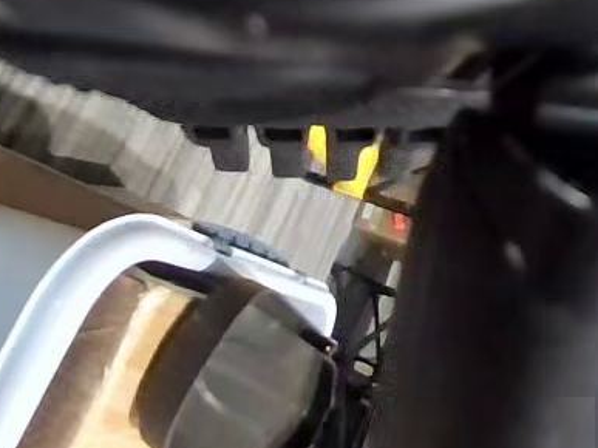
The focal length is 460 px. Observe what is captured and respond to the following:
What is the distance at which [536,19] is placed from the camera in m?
0.045

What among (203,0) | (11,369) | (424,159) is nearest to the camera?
(203,0)

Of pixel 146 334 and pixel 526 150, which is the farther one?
pixel 146 334

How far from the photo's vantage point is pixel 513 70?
0.052 metres

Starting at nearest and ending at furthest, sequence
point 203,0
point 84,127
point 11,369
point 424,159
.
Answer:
point 203,0 → point 424,159 → point 11,369 → point 84,127

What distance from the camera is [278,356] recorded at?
0.490 m

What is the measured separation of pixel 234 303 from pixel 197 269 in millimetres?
49

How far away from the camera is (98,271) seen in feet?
1.031

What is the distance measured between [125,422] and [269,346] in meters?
0.152

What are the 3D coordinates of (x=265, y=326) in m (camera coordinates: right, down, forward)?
(-0.032, 0.100, 0.451)

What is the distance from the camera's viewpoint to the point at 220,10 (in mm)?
48

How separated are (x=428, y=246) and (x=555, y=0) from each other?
30mm

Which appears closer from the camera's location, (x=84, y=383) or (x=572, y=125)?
(x=572, y=125)

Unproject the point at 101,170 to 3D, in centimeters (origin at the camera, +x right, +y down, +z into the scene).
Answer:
(-38.7, -10.3, 92.0)

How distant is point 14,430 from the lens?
11.82 inches

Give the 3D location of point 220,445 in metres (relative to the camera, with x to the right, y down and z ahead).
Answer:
(-0.071, 0.201, 0.433)

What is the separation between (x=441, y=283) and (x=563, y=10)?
0.106 ft

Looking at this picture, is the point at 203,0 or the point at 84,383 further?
the point at 84,383

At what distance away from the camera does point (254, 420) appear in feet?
1.563

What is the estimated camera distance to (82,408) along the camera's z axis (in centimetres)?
32.4

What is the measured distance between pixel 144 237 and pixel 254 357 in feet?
0.566

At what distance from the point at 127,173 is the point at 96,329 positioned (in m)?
0.711

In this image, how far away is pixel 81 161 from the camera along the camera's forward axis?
0.879 meters
